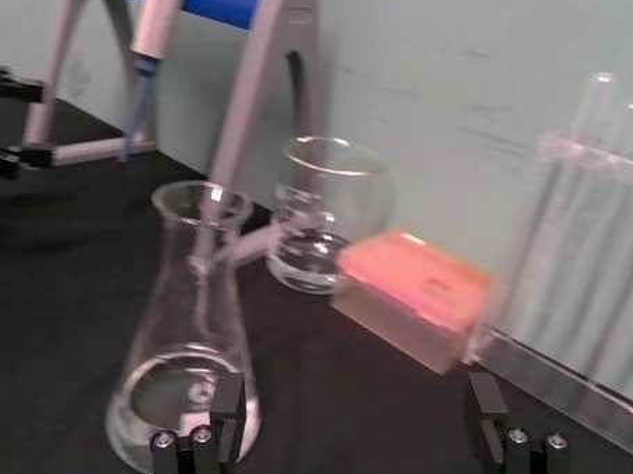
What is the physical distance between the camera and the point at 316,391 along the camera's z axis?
1.225ft

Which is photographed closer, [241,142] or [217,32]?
[241,142]

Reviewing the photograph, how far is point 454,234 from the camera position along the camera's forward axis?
0.48 meters

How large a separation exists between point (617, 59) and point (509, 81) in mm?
77

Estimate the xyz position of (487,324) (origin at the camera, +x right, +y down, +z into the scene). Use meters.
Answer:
(0.133, 0.068, 0.426)

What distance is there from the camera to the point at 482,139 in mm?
444

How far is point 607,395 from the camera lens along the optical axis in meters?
0.42

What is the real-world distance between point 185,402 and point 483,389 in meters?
0.17

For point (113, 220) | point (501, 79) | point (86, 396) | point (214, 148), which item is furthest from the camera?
point (214, 148)

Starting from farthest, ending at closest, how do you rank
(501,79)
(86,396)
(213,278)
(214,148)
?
(214,148), (501,79), (86,396), (213,278)

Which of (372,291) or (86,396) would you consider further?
(372,291)

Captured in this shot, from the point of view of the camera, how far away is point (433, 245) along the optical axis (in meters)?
0.50

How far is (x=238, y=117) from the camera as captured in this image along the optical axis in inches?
17.02

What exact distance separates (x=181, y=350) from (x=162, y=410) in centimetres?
3.4

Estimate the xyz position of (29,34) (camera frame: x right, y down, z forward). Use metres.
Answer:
(-0.455, -0.323, 0.863)

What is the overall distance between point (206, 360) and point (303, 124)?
0.29 meters

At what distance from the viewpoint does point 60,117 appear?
2.550ft

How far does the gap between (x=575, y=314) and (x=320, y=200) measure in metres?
0.22

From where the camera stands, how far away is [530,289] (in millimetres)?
444

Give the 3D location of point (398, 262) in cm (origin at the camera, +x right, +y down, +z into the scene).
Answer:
(6.8, 2.0, 45.1)

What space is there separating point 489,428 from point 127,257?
1.297 ft

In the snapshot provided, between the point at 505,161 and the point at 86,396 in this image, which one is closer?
the point at 86,396

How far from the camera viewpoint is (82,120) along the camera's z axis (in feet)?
2.56
